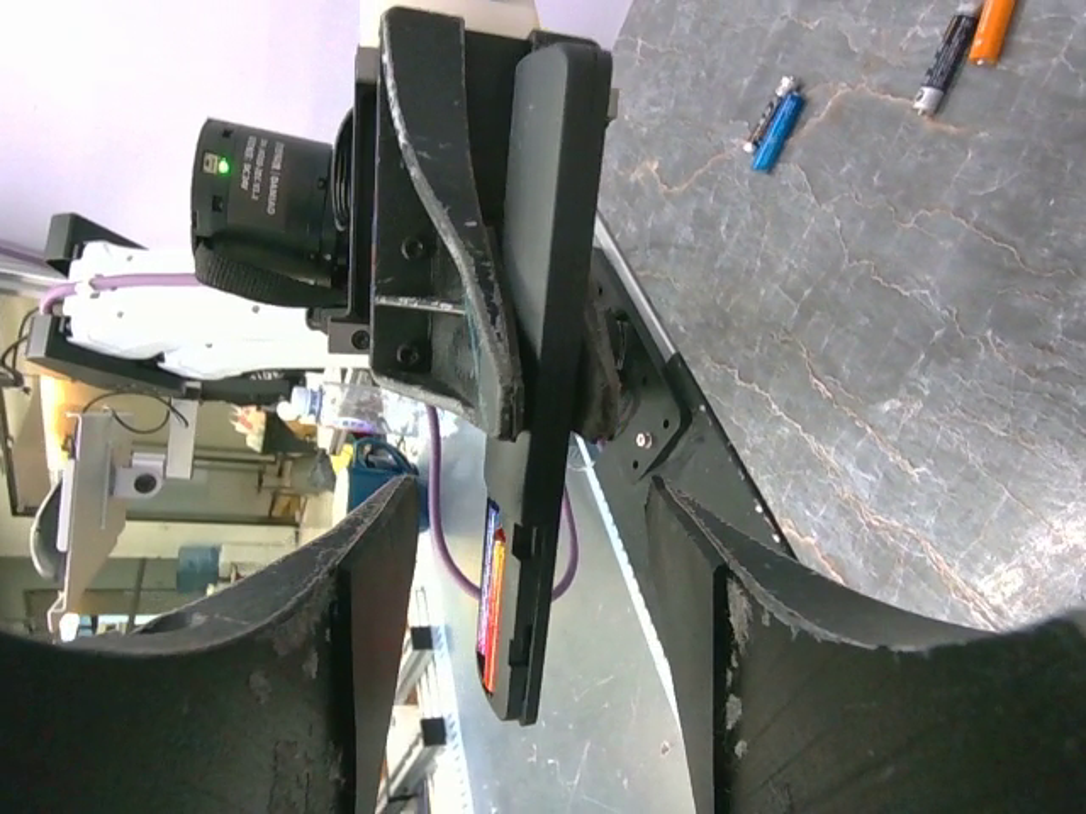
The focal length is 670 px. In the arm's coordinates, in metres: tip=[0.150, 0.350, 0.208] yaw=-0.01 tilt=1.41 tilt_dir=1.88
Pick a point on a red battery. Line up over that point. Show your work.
Red battery: pixel (494, 599)
Where the gripper would land: (529, 489)
Gap right in the picture ≈ -0.019 m
Gap up in the picture ≈ -0.023 m
Picture right, in the arm's axes = (cos(yaw), sin(yaw)) = (cos(-0.01), sin(-0.01)) = (1.000, -0.010)
Picture up, in the arm's axes = (-sin(yaw), cos(yaw)) = (0.010, 1.000)
Move = gap right × picture right + gap up × picture up = -0.019 × (1.000, -0.010) + (-0.023) × (0.010, 1.000) = (-0.019, -0.023) m
Goal = tip + move = (0.150, 0.350) + (-0.019, -0.023) = (0.131, 0.327) m
Length of the move = √((-0.019)² + (-0.023)²) = 0.030 m
Lined up to begin with (within 0.02 m)? 0.030 ≥ 0.02, so no
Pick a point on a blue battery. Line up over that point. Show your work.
Blue battery: pixel (776, 121)
Where the gripper would land: (529, 489)
Gap right in the picture ≈ -0.063 m, ignoring height (the point only appears right of the landing spot because of the viewpoint)
Gap up in the picture ≈ 0.233 m
Picture right, in the arm's axes = (cos(yaw), sin(yaw)) = (cos(-0.01), sin(-0.01)) = (1.000, -0.010)
Picture up, in the arm's axes = (-sin(yaw), cos(yaw)) = (0.010, 1.000)
Move = gap right × picture right + gap up × picture up = -0.063 × (1.000, -0.010) + 0.233 × (0.010, 1.000) = (-0.061, 0.234) m
Goal = tip + move = (0.150, 0.350) + (-0.061, 0.234) = (0.089, 0.584) m
Length of the move = √((-0.061)² + 0.234²) = 0.242 m
Lined up to begin with (within 0.02 m)? 0.242 ≥ 0.02, so no
